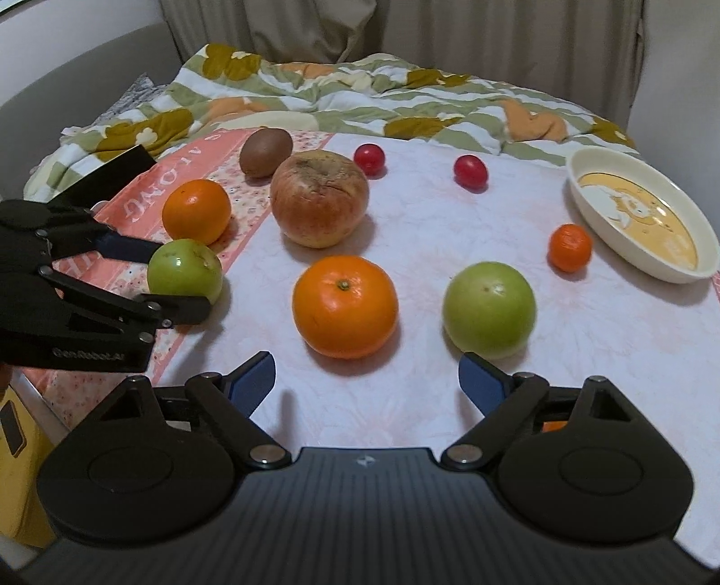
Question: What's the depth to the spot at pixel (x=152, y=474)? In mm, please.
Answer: 43 millimetres

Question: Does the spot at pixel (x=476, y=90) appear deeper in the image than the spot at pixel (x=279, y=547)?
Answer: Yes

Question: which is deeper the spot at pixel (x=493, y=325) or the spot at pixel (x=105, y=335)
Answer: The spot at pixel (x=493, y=325)

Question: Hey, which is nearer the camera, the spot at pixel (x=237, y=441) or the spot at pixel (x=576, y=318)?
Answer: The spot at pixel (x=237, y=441)

